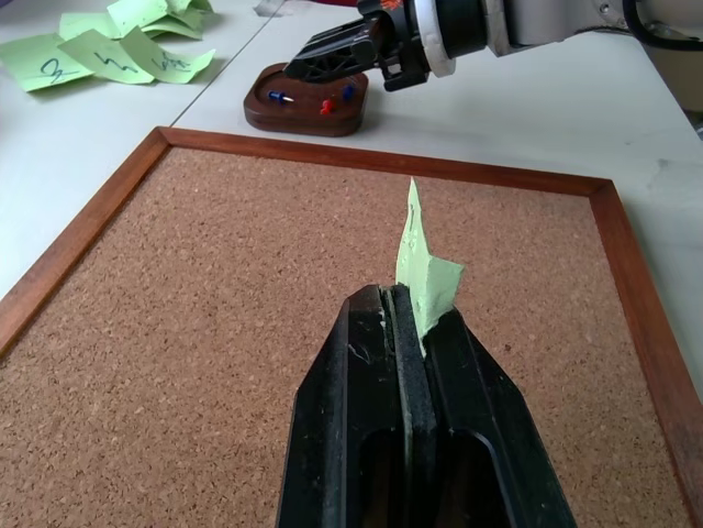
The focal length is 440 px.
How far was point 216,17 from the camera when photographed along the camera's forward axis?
0.44 meters

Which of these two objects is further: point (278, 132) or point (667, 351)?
point (278, 132)

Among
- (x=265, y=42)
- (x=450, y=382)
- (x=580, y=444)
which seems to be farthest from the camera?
(x=265, y=42)

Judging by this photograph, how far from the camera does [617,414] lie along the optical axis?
0.16m

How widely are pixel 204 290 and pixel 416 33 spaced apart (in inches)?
7.18

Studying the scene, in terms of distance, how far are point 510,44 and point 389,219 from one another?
0.391ft

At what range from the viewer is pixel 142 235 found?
0.754ft

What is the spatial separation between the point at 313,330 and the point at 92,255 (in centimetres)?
12.2

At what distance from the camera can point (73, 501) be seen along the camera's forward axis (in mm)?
143

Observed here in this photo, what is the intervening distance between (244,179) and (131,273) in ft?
0.29

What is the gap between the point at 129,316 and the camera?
0.19 m

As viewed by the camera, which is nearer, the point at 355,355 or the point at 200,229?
the point at 355,355

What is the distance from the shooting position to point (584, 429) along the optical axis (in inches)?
6.15

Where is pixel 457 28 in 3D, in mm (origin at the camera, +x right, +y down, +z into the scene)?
(58, -130, 234)

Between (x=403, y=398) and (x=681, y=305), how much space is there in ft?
0.68

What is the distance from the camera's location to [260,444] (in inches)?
6.22

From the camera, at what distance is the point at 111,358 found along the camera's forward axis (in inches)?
7.08

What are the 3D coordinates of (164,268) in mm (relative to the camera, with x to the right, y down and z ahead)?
(-93, 1, 215)

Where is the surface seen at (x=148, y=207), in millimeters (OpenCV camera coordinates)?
(-115, -34, 245)

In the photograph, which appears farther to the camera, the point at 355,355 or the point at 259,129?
the point at 259,129

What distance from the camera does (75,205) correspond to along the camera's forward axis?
0.24 metres

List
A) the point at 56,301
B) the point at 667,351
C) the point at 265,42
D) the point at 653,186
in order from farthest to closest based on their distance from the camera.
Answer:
the point at 265,42
the point at 653,186
the point at 56,301
the point at 667,351
